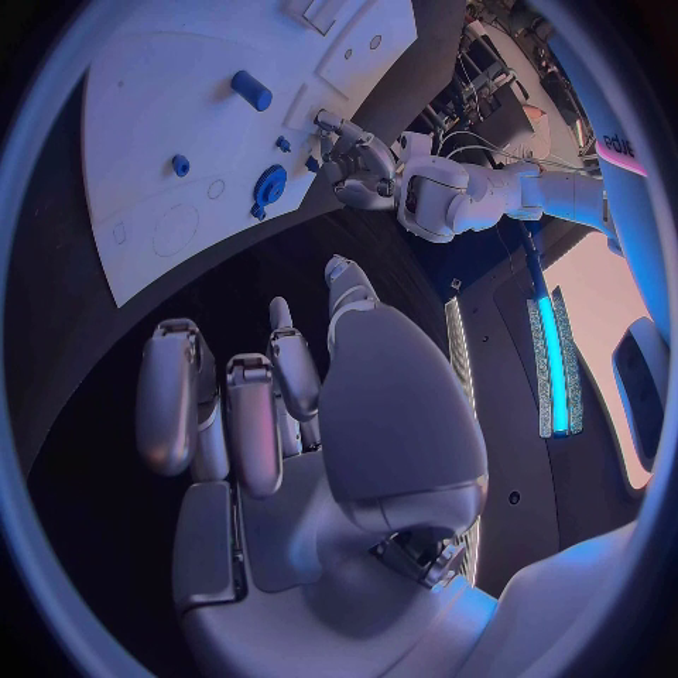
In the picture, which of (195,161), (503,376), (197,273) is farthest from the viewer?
(503,376)

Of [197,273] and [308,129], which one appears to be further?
[197,273]

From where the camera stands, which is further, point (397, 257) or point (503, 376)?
point (397, 257)

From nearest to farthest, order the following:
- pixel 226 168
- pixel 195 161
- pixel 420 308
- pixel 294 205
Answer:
pixel 195 161
pixel 226 168
pixel 294 205
pixel 420 308

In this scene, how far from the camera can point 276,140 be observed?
0.190 metres

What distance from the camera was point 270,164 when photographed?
22.1cm

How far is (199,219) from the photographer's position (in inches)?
7.29

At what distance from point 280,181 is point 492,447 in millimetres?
1654

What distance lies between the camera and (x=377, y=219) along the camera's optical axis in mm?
1943

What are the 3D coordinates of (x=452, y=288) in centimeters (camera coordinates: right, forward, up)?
(169.9, 238.6, 57.2)

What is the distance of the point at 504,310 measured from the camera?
1.555m

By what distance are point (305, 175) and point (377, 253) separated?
1445mm

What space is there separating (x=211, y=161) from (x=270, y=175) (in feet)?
0.352

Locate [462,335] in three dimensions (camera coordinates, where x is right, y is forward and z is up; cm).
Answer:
(150.1, 193.0, 3.1)

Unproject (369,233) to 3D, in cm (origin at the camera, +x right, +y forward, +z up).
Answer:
(33.1, 165.7, 78.2)

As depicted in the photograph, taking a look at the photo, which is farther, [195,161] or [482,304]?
[482,304]

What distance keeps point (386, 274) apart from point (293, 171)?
1456 mm

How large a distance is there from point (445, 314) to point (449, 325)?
28.8cm

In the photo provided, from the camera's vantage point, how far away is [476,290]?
2.146 meters

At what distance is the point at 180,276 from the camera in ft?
0.745

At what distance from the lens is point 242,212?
0.827ft

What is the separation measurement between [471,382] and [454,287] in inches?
53.00

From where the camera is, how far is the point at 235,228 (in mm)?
267
